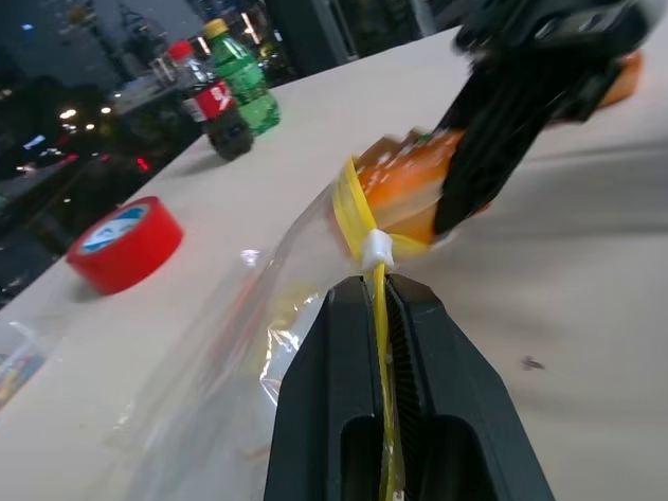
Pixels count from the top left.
Does the gap between the lens and the surface at 267,123 exceed 1000 millimeters?
no
Does the gap between the lens and the surface at 358,369 exceed 200 millimeters?
no
Does the gap between the lens and the surface at 363,254 exceed 200 millimeters?
no
Does the gap between the lens and the surface at 241,274 exceed 140 millimeters?
yes
